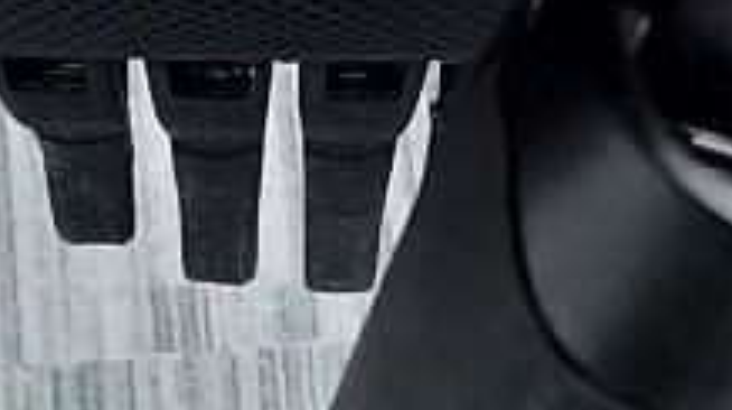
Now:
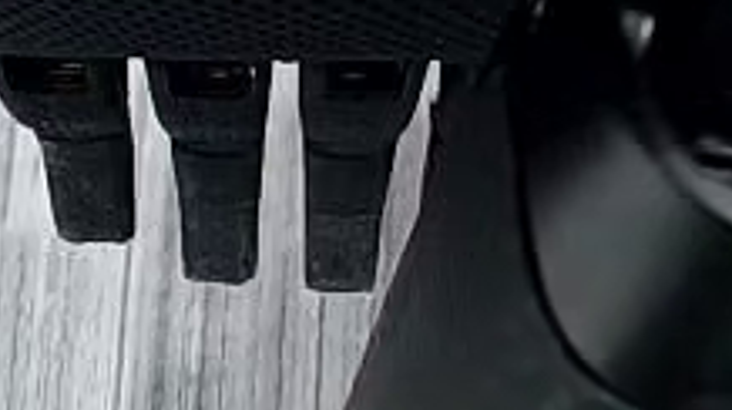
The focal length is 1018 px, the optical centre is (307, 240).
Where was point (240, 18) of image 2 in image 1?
on the gripper
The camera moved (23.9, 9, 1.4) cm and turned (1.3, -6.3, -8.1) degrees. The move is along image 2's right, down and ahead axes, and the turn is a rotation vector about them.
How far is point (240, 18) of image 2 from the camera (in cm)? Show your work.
In image 1: it moves with the camera, so can't triangulate
Estimated depth ~ 7.8 cm
